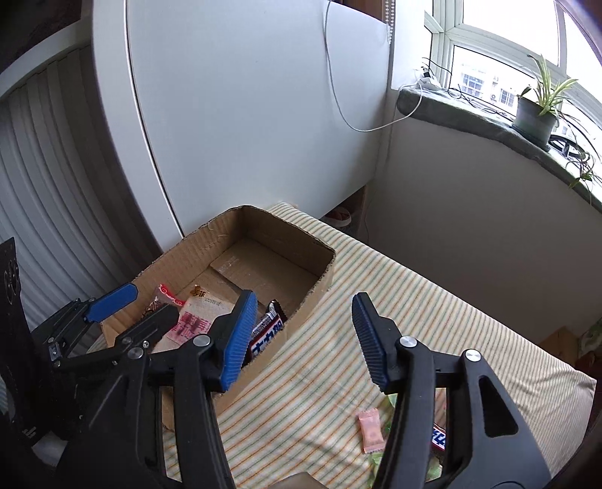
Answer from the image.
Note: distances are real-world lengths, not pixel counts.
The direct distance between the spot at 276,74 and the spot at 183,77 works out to 5.9 inches.
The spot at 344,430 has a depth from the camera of 6.6 inches.
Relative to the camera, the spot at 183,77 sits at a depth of 7.7 inches.
